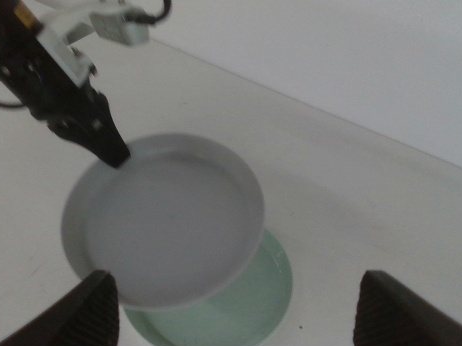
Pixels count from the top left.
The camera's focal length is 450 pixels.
Q1. How far should the end effector advance along its axis to be level with the held bowl at (166, 220)?
(A) 123.6 centimeters (B) 60.7 centimeters (C) 251.7 centimeters (D) 29.8 centimeters
A1. (D)

Q2. Looking at this frame, should the TCP go left to align with the held bowl at (166, 220)?
(A) No (B) Yes
A2. (B)

Q3. In the gripper's own coordinates, how far up or down is the mint bowl at (240, 320) from its approach axis?
(A) up 23.7 centimeters (B) down 23.7 centimeters
A3. (B)

Q4. How far forward of the tool tip is the mint bowl at (240, 320), along the tool axis?
(A) 30.0 centimeters (B) 81.5 centimeters (C) 49.4 centimeters (D) 134.2 centimeters
A4. (A)

